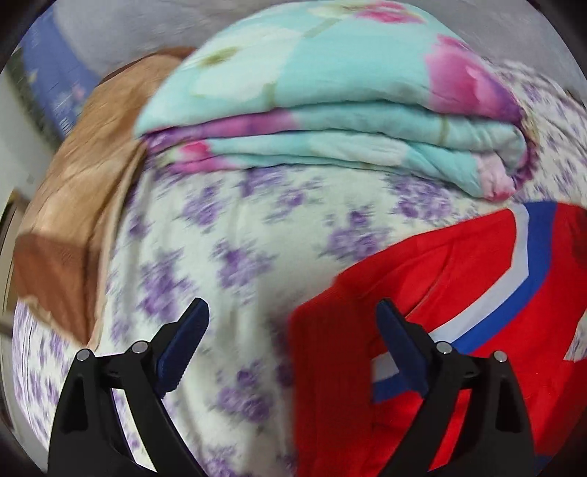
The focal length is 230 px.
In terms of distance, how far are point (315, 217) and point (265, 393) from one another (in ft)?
0.45

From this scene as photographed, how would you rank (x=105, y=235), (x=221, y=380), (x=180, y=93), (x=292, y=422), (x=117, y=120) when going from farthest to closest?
(x=117, y=120)
(x=105, y=235)
(x=180, y=93)
(x=221, y=380)
(x=292, y=422)

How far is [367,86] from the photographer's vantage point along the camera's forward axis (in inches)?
5.02

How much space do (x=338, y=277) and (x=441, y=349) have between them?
87 mm

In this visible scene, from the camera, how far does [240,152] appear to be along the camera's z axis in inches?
7.77

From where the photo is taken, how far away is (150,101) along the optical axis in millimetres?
181

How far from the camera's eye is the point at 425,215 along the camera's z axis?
0.549ft

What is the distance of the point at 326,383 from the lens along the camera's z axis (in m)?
0.12

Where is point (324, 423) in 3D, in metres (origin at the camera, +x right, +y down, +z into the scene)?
(0.020, 0.107, 0.101)

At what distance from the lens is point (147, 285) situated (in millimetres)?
170

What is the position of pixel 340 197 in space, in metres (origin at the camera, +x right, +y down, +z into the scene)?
(0.041, -0.037, 0.183)

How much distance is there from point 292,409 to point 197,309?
9.4 centimetres

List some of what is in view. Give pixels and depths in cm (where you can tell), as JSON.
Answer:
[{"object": "red pants", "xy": [433, 286], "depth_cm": 13.3}, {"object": "brown blanket", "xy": [81, 191]}, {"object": "purple-flowered bed sheet", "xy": [239, 239], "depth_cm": 18.1}]

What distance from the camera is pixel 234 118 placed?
0.568ft

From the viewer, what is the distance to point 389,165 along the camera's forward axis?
0.575 feet

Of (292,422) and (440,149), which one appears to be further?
(440,149)

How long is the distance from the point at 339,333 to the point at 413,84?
0.585 feet

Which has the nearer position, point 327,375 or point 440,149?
point 327,375
